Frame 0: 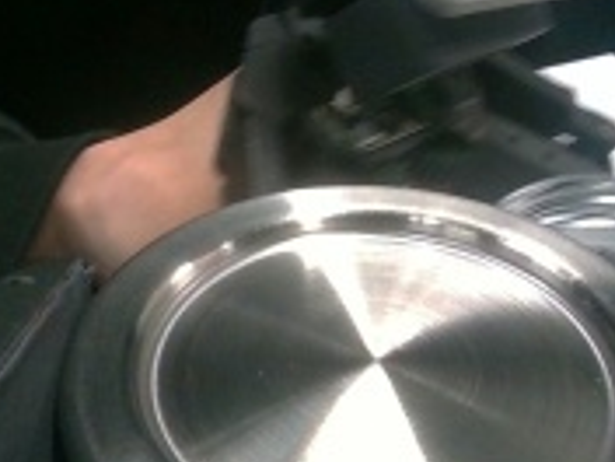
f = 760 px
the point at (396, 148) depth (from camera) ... 18 centimeters
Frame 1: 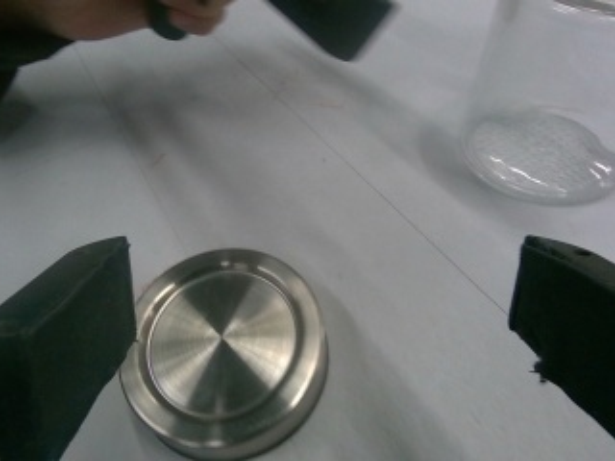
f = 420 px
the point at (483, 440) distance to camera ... 14 centimeters
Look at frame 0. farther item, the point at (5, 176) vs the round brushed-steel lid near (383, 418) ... the point at (5, 176)
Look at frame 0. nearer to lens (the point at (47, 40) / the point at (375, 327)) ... the point at (375, 327)
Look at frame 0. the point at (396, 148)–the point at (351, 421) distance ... 12 centimeters
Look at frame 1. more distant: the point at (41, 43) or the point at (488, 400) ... the point at (41, 43)
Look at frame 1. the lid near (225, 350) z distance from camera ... 14 centimeters
